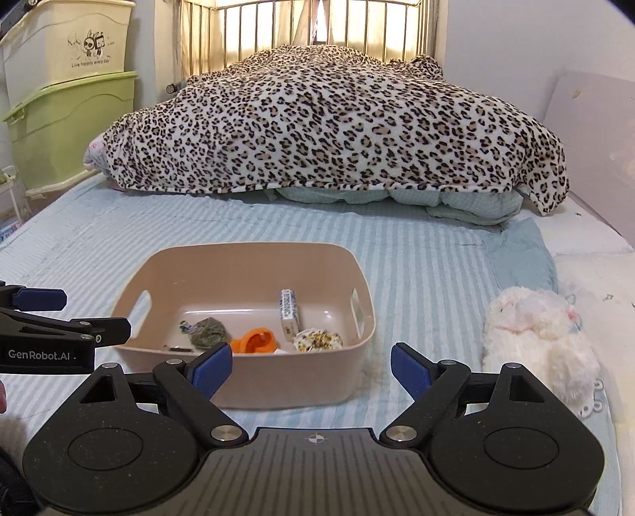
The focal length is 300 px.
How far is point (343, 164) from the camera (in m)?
0.66
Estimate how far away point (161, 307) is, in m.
0.39
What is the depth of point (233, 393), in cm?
28.6
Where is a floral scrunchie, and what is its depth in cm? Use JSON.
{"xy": [318, 339], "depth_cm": 38.8}
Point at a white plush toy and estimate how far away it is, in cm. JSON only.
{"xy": [540, 337], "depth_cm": 28.5}
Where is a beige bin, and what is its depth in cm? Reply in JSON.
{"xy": [278, 381], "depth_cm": 27.4}
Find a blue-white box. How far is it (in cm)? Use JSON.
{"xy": [288, 309], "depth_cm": 39.8}
